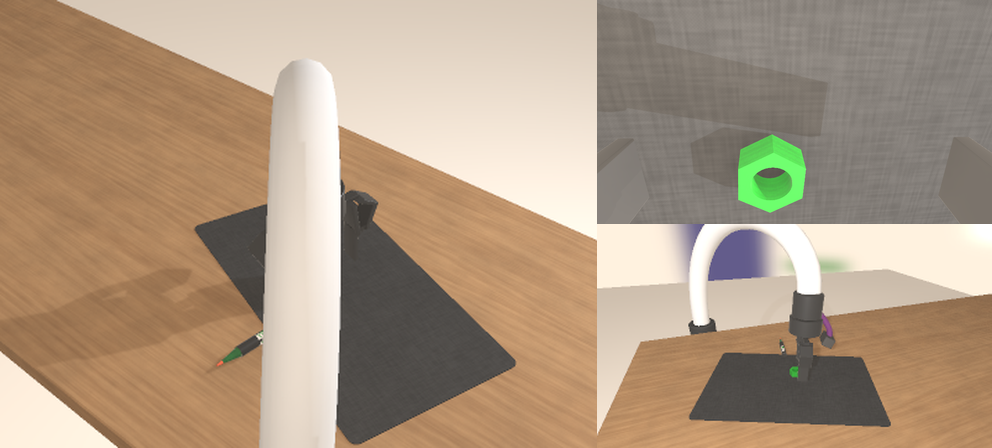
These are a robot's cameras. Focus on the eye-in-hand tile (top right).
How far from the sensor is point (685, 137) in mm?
102

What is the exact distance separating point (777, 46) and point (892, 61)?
0.146ft

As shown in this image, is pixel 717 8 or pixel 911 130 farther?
pixel 911 130

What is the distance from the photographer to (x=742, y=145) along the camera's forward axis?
0.351ft

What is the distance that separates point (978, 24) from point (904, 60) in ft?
0.098

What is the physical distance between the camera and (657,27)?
0.084 m

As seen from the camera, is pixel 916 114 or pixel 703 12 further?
pixel 916 114

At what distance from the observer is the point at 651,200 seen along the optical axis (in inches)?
4.46

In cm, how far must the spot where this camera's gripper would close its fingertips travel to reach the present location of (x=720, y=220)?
6.0

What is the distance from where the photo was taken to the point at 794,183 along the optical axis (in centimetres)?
10.1

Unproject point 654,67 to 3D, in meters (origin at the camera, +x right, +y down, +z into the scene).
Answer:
(-0.049, -0.015, 0.089)

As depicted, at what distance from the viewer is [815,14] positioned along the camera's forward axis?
0.088m

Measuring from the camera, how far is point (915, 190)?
0.429 feet

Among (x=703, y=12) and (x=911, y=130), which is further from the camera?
(x=911, y=130)

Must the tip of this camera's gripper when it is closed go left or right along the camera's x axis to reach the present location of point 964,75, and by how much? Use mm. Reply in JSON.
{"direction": "right", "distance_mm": 70}

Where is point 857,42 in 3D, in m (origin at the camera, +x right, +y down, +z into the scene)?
(0.023, -0.025, 0.094)

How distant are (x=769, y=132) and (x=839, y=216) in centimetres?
6.2

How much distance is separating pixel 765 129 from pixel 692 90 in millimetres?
32

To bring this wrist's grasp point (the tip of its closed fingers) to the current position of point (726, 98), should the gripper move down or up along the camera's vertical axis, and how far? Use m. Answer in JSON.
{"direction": "up", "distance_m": 0.024}

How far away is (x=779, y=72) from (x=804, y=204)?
68 mm

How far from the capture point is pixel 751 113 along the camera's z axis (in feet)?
0.332

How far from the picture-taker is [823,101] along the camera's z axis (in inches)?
4.04

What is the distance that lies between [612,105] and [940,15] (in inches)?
4.87

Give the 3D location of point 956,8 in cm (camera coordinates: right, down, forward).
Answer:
(5.9, -3.8, 9.3)

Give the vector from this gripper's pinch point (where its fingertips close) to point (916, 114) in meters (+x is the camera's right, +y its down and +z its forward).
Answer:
(0.053, -0.018, 0.024)
